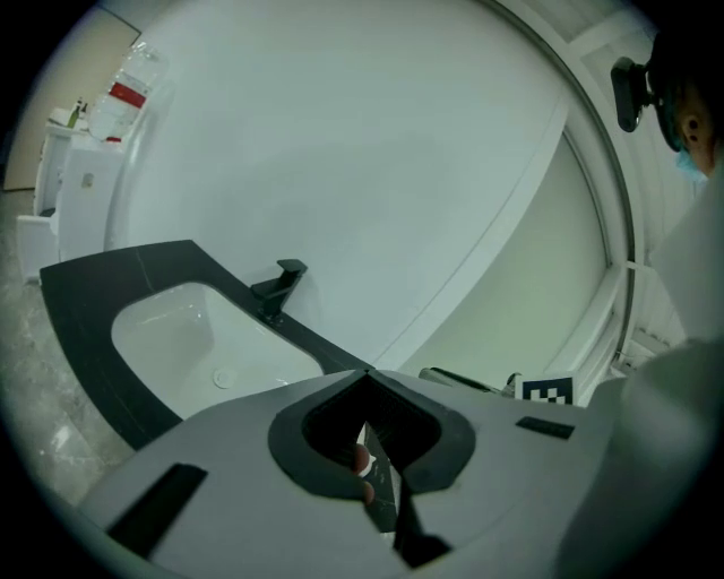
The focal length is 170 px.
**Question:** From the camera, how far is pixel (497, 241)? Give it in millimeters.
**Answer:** 474

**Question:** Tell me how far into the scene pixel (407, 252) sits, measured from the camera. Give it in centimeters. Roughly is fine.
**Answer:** 47

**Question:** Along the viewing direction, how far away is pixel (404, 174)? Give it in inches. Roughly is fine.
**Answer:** 16

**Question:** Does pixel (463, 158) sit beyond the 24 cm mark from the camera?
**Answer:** yes

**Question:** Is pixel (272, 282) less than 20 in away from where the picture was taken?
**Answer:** yes

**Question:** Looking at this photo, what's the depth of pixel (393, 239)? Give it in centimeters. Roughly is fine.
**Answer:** 46

